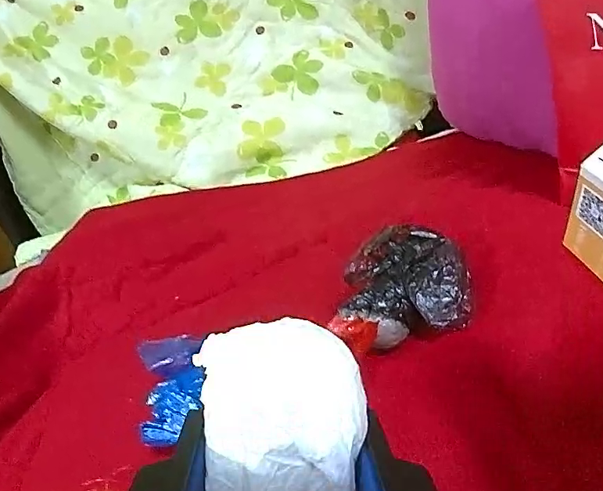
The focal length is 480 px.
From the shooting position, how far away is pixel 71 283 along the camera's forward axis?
0.603 m

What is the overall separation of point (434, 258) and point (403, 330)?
0.062 metres

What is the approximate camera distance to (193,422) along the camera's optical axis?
0.103 meters

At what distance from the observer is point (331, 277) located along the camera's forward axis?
1.590ft

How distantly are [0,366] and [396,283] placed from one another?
0.508 m

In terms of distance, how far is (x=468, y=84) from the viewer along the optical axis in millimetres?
603

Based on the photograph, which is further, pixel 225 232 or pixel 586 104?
pixel 225 232

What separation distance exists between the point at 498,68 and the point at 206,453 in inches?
22.67

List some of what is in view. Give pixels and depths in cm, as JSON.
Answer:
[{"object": "white crumpled wad", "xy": [283, 435], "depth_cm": 9.5}, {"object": "pink pillow", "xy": [488, 52], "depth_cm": 53.6}, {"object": "black bag", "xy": [410, 283], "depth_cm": 36.0}, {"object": "blue wrapper", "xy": [166, 398], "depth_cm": 32.6}, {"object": "red blanket", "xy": [511, 467], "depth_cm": 24.1}]

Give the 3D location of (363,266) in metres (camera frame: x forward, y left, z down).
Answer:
(0.375, -0.049, 0.016)

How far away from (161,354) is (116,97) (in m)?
0.681

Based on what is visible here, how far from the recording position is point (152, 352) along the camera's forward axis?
1.164 ft

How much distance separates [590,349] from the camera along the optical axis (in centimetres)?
28.8

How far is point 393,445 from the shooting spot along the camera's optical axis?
0.290 m

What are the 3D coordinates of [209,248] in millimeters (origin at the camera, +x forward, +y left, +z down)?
(638, 124, 3)

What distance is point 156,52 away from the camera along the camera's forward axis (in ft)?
2.909

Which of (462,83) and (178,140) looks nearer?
(462,83)

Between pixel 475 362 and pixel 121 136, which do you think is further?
pixel 121 136
